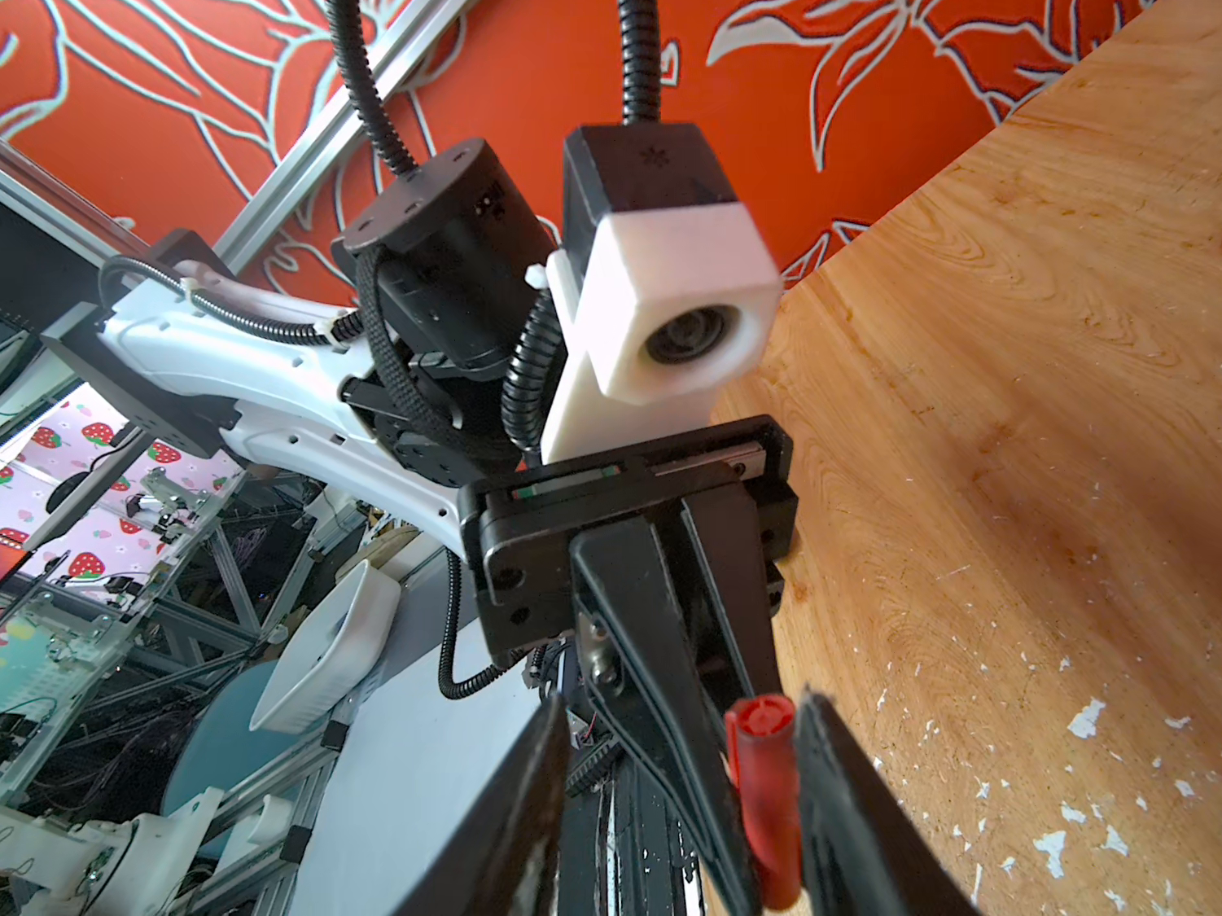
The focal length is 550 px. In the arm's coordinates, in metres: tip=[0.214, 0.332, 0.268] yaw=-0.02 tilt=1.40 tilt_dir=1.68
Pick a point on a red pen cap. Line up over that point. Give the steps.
Red pen cap: at (762, 758)
Spot straight below the gripper: (724, 753)
Offset right in the image ≈ 0.008 m
Offset up in the image ≈ -0.003 m
Image right, in the arm's axes = (cos(yaw), sin(yaw)) = (cos(-0.02), sin(-0.02)) = (1.000, -0.020)
Image up, in the arm's axes = (-sin(yaw), cos(yaw)) = (0.020, 1.000)
Move = offset right × image right + offset up × image up = 0.008 × (1.000, -0.020) + (-0.003) × (0.020, 1.000) = (0.008, -0.003) m
Goal = tip + move = (0.214, 0.332) + (0.008, -0.003) = (0.222, 0.329) m
Length of the move = √(0.008² + (-0.003)²) = 0.009 m
Lined up to begin with (within 0.02 m)? 0.009 < 0.02, so yes
